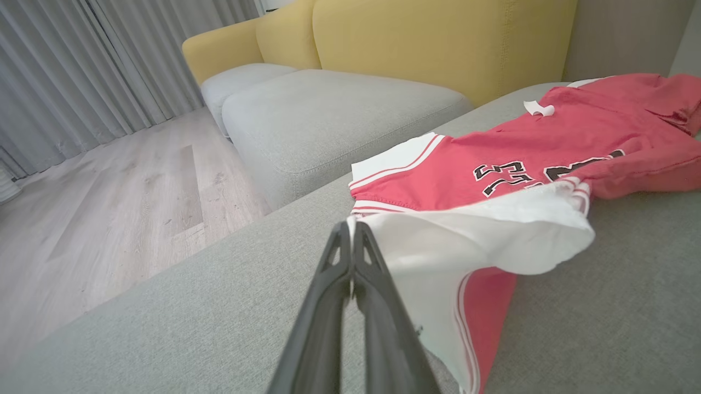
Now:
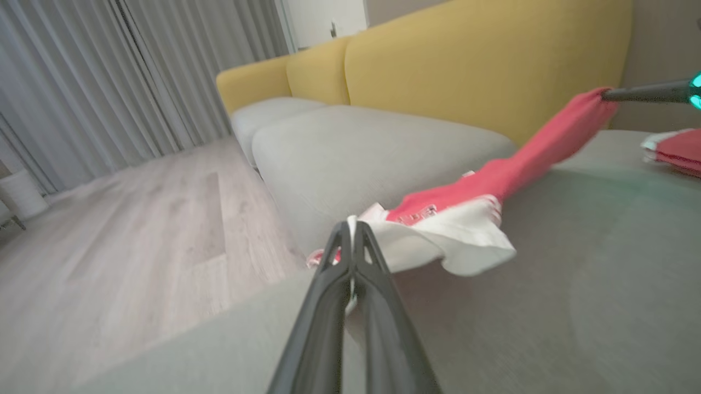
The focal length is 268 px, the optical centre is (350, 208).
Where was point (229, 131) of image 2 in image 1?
[202, 103]
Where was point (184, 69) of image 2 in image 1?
[148, 37]
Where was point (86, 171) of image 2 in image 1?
[56, 152]
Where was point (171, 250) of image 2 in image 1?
[149, 223]
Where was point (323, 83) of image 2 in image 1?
[293, 46]
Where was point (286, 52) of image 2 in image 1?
[255, 15]
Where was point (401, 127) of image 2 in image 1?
[364, 87]
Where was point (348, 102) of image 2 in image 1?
[319, 65]
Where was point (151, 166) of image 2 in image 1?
[123, 143]
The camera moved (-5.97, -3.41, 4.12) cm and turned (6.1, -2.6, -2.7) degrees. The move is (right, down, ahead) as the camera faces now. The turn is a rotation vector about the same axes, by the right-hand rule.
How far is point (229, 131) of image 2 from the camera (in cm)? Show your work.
Same point in image 1: (202, 103)
Lens distortion: small
With the camera's turn undone = (202, 103) rotated by (-6.1, 2.6, 2.7) degrees = (226, 131)
Shift in x = 226 - 229 = -3 px, too small to triangulate
Estimated depth ≈ 320.1 cm
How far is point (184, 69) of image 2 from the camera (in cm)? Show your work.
Same point in image 1: (148, 37)
Lens distortion: too large to triangulate
Estimated depth ≈ 279.0 cm
